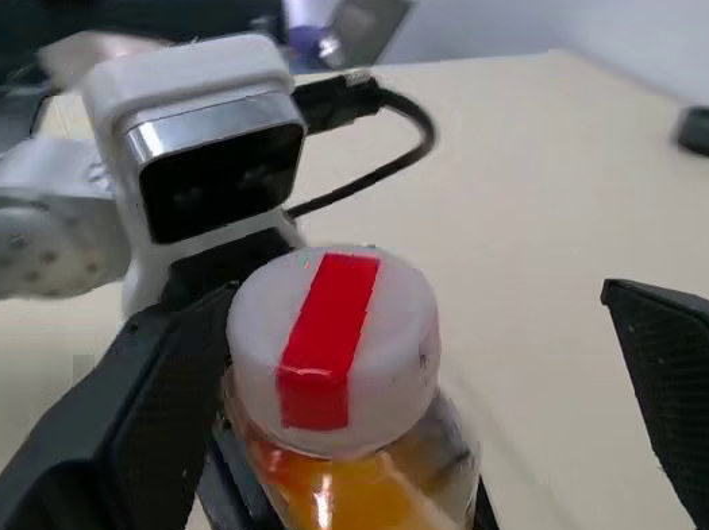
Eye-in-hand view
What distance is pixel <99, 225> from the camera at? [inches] 8.6 in.
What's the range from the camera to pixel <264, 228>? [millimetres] 165 mm.
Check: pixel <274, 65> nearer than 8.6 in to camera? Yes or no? Yes.
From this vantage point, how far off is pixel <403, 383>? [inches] 3.6 in.
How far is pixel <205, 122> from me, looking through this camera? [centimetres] 11.6 cm.
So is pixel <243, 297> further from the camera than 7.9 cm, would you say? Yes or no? Yes.
